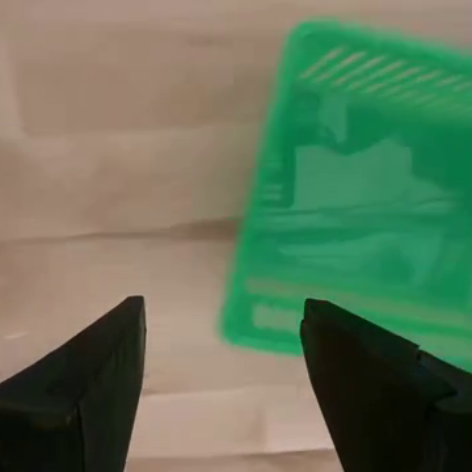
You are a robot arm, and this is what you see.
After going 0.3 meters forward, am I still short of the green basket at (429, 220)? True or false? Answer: false
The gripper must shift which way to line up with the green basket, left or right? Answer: Right, no doubt.
